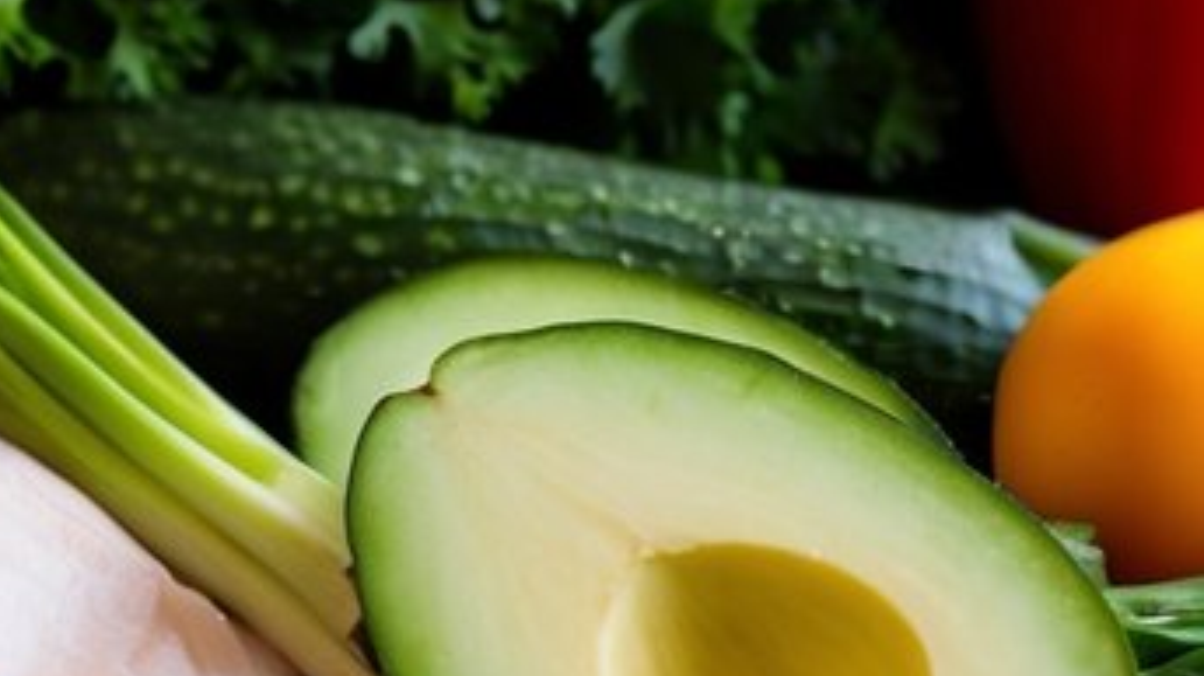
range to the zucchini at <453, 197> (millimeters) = 900
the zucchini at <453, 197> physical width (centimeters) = 4
